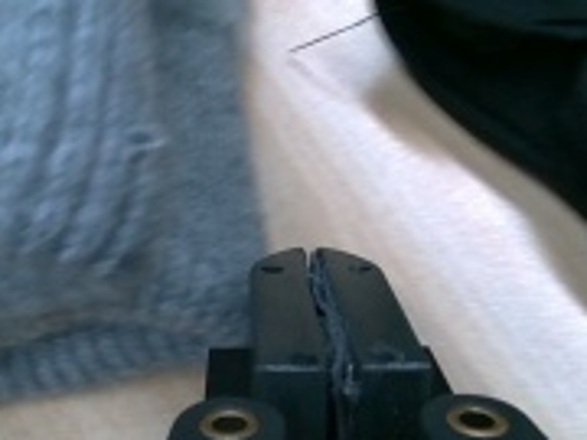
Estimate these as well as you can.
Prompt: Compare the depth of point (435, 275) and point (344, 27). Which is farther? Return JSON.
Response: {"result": "point (344, 27)"}

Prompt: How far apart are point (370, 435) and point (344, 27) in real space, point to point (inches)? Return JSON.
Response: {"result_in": 4.3}

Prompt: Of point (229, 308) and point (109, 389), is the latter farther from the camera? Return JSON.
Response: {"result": true}

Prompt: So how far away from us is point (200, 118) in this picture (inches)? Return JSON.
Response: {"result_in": 5.5}

